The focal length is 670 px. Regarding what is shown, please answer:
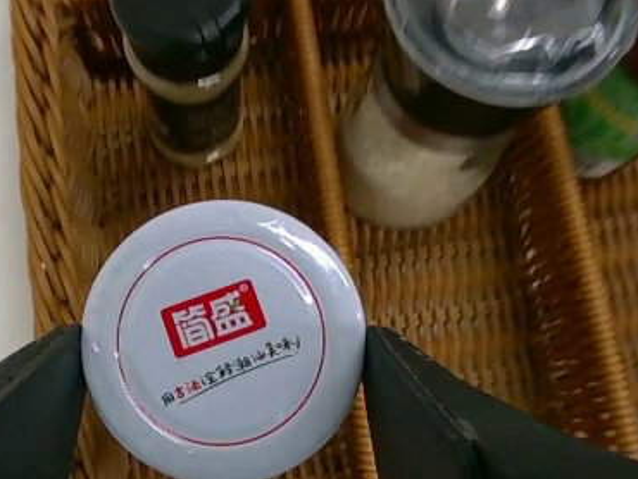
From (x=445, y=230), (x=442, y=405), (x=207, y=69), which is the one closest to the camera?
(x=442, y=405)

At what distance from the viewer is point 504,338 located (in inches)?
11.28

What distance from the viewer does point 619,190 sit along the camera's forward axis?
0.307 metres

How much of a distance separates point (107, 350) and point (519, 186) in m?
0.201

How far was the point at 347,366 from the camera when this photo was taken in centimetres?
14.5

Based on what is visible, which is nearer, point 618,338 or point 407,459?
point 407,459

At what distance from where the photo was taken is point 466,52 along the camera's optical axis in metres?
0.168

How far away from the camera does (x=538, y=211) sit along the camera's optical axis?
0.273 metres

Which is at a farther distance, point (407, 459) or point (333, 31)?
point (333, 31)

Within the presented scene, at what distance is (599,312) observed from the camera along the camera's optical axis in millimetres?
239

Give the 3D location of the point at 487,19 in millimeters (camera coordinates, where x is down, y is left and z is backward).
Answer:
(-53, -40, -170)

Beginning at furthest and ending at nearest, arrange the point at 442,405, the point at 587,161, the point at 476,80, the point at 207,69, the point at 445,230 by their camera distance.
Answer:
the point at 445,230, the point at 587,161, the point at 207,69, the point at 476,80, the point at 442,405

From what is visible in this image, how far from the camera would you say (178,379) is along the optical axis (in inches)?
5.51

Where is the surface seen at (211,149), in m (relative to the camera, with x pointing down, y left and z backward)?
(-0.036, 0.044, -0.270)

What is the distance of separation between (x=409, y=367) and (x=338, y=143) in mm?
162

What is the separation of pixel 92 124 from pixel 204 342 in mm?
172

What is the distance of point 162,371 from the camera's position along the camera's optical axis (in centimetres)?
14.0

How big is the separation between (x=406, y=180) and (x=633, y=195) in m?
0.124

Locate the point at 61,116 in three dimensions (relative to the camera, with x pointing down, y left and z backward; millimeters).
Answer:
(-44, 92, -233)

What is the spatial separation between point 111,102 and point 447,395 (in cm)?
23.3

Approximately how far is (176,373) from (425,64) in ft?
0.309

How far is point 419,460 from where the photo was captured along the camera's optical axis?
10.1cm
